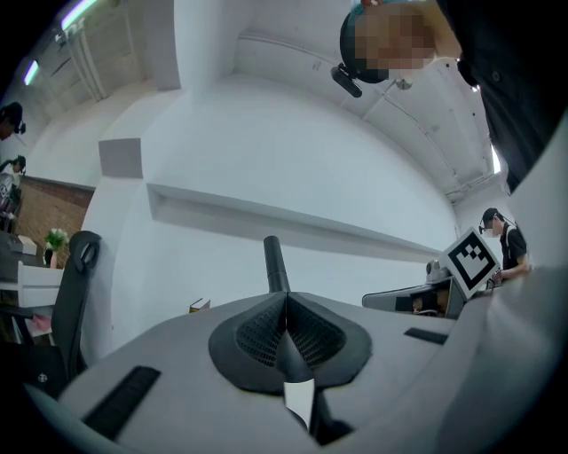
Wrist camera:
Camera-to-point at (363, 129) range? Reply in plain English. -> Measured from the camera, the point at (363, 129) is 125 centimetres away.
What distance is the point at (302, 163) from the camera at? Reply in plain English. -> The camera is separated from the point at (302, 163) by 78 centimetres.
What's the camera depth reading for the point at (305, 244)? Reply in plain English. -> The range from the camera to the point at (305, 244) is 81 centimetres.
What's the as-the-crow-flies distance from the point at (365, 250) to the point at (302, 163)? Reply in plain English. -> The estimated distance from the point at (302, 163) to the point at (365, 250) is 79 centimetres.
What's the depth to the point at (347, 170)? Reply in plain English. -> The distance between the camera and the point at (347, 170) comes out to 89 centimetres.
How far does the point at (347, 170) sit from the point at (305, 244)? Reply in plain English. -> The Euclidean distance from the point at (305, 244) to the point at (347, 170) measures 63 centimetres.
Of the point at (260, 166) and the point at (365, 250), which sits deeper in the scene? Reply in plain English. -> Of the point at (260, 166) and the point at (365, 250), the one sitting further away is the point at (365, 250).
